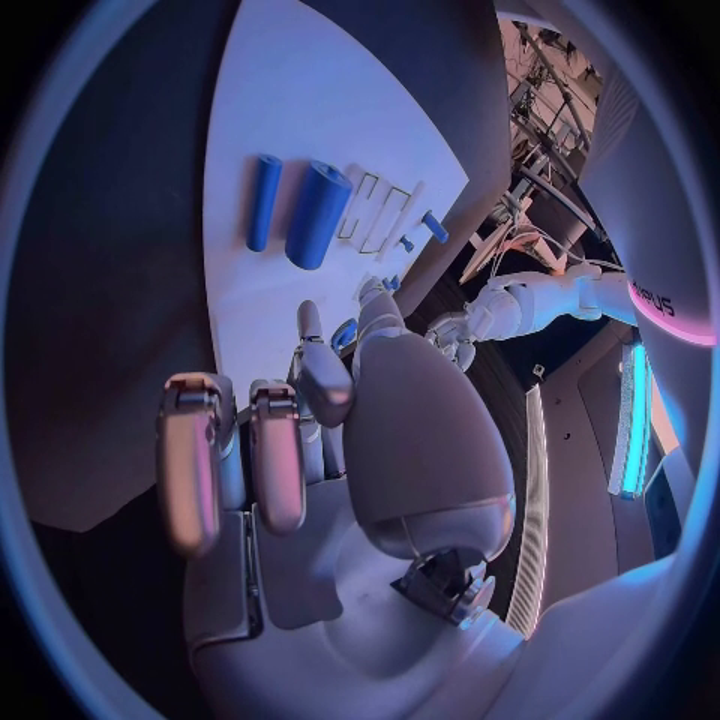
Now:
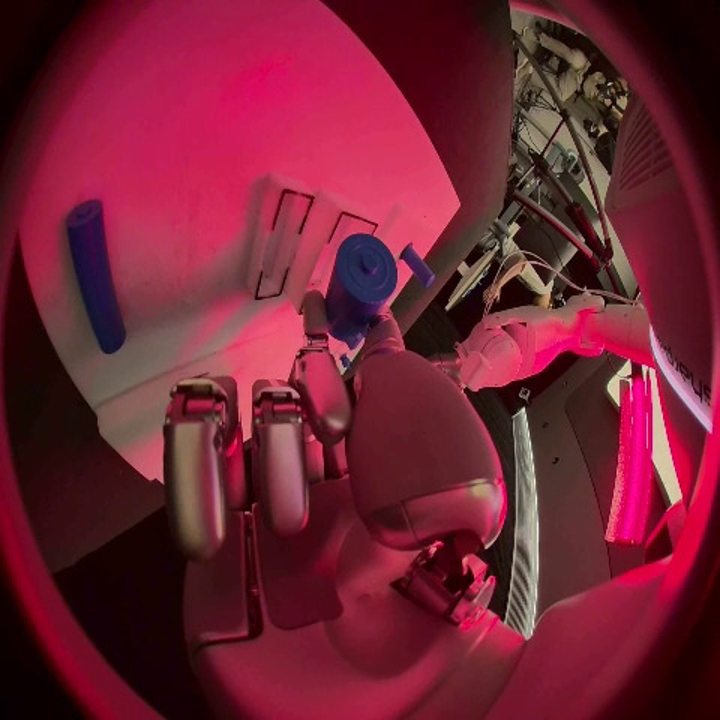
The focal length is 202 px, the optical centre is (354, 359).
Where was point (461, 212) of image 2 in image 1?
[470, 186]
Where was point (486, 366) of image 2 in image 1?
[489, 318]
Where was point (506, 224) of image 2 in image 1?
[518, 198]
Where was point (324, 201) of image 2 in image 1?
[382, 179]
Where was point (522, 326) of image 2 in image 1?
[522, 287]
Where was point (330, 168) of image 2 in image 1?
[384, 159]
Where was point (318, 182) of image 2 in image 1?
[377, 167]
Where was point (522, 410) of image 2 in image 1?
[536, 386]
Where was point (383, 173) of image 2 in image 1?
[413, 161]
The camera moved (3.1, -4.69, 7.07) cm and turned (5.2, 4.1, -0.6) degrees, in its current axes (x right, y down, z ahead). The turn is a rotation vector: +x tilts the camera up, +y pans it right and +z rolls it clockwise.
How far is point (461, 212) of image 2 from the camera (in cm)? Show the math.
Same point in image 1: (470, 186)
Lens distortion: too large to triangulate
Depth ≈ 27.5 cm
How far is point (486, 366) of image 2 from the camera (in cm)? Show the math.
Same point in image 1: (489, 318)
Lens distortion: too large to triangulate
Depth ≈ 30.6 cm
